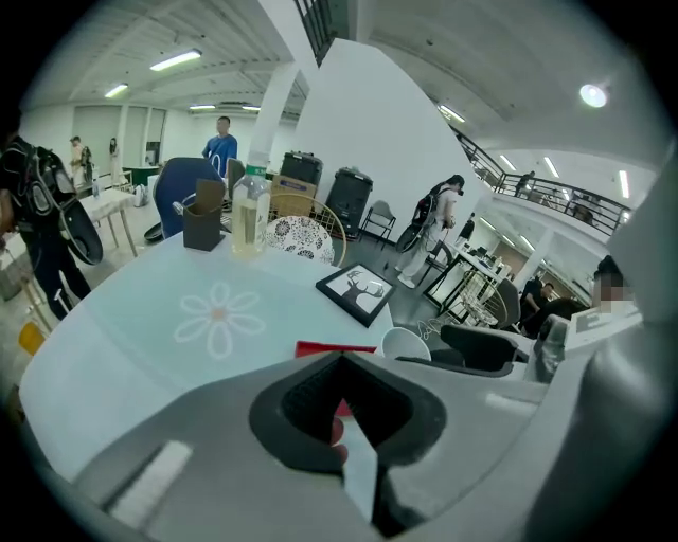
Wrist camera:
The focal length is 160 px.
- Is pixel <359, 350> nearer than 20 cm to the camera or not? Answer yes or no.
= no
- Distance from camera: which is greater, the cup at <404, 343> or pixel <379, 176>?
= pixel <379, 176>
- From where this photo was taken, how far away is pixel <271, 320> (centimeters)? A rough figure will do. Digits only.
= 25
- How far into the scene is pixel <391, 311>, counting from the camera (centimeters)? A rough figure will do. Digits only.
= 151
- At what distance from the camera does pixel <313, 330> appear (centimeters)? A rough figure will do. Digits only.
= 27
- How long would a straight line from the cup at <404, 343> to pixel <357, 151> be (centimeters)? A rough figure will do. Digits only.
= 299
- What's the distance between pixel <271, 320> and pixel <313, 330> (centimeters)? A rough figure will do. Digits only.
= 7
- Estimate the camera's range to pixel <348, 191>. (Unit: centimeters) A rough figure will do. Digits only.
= 214
